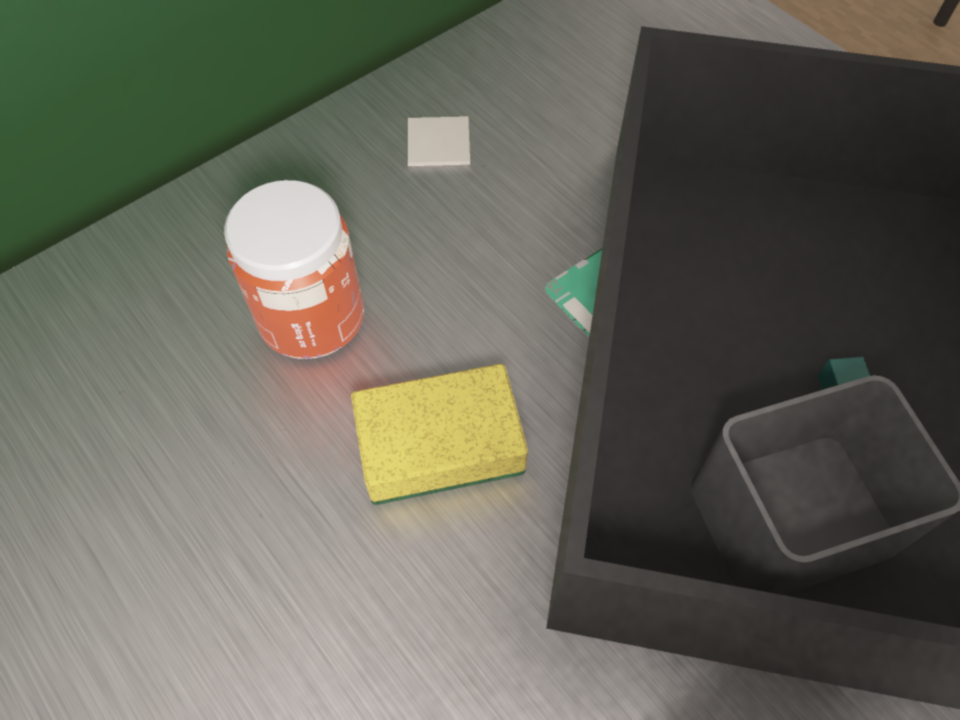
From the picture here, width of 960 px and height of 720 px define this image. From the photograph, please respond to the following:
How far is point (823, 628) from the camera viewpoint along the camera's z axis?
39.7 cm

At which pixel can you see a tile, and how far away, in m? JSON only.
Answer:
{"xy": [438, 141], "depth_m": 0.698}

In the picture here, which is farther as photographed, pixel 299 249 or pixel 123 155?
pixel 123 155

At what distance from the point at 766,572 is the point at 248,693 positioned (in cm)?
30.4

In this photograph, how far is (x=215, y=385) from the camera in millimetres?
586

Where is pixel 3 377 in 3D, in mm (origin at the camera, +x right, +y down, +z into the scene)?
(-336, 12, 589)

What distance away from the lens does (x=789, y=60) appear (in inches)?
23.12

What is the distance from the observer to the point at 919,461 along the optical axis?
481 millimetres

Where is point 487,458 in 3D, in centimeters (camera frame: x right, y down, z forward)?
(0.5, 6.1, 51.8)

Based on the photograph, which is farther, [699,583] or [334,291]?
[334,291]

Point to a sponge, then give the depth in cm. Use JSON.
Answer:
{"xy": [439, 433], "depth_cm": 52.7}

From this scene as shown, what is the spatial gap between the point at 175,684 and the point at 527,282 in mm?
357

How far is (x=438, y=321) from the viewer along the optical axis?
613 millimetres

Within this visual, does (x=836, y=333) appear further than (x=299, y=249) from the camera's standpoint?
Yes

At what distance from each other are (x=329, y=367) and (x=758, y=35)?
0.507m

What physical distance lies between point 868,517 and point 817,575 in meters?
0.073

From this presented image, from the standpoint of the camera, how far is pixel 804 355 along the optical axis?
595 mm

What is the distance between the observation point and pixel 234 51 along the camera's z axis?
77.6 cm

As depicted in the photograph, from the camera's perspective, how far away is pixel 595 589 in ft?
1.355
